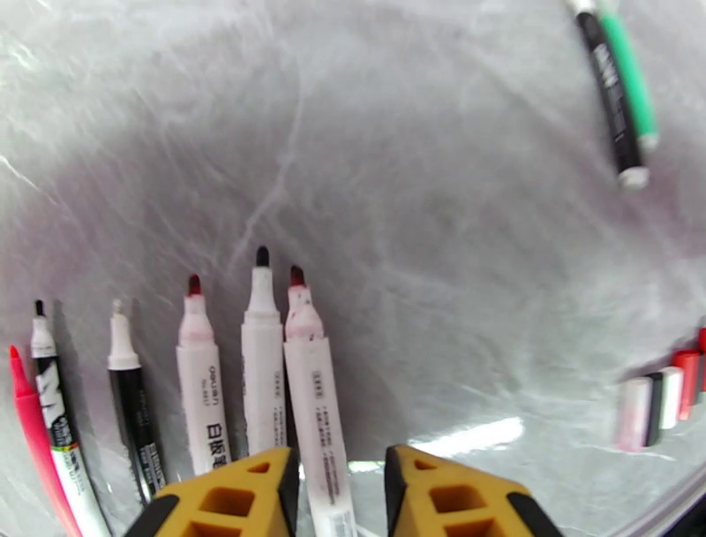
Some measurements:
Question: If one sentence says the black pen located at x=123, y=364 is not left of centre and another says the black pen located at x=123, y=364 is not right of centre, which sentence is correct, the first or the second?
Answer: the second

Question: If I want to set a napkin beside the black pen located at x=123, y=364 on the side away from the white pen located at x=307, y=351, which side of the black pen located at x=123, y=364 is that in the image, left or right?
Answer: left

